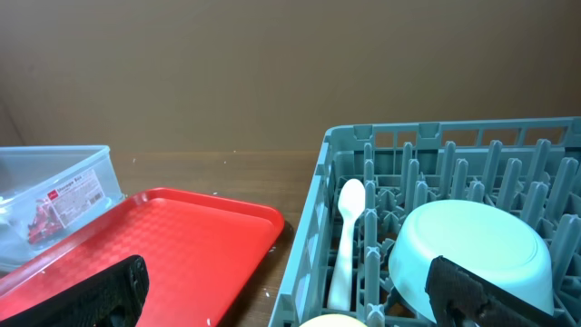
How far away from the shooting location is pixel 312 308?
0.25 m

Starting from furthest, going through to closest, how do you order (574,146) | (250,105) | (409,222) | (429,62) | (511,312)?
(250,105), (429,62), (574,146), (409,222), (511,312)

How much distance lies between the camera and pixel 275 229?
0.41 meters

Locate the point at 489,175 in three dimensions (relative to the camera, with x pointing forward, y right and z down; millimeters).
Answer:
(376, 260, 17)

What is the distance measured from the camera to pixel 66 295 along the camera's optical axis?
0.07 m

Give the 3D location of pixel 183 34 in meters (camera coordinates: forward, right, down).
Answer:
(0.600, -0.213, -0.263)

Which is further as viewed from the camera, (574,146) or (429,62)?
(429,62)

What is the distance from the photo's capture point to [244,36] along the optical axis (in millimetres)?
575

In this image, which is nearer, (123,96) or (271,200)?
(271,200)

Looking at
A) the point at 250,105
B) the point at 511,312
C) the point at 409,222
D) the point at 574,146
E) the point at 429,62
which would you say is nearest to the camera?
the point at 511,312

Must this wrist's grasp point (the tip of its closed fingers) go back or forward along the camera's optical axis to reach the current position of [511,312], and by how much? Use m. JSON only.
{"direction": "back", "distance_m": 0.033}

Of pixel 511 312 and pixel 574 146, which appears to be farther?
pixel 574 146

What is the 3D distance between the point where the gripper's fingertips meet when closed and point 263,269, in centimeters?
26.8

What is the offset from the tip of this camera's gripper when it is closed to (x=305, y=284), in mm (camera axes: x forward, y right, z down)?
(135, 14, 61)

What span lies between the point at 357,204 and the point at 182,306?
22.0cm

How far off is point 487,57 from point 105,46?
0.77 metres

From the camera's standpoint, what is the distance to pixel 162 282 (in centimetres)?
34.4

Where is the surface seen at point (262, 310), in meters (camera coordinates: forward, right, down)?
(0.296, -0.025, 0.149)

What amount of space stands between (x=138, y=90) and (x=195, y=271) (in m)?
0.51

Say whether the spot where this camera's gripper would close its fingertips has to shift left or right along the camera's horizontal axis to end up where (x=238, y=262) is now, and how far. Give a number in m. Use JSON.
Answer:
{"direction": "left", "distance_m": 0.060}

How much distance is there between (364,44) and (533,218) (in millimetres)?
379

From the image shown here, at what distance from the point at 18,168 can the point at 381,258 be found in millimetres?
691

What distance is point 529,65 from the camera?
48.7 centimetres

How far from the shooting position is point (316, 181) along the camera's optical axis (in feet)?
1.04

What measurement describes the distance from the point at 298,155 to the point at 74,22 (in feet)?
1.89

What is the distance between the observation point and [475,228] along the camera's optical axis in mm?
229

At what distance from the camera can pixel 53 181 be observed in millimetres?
400
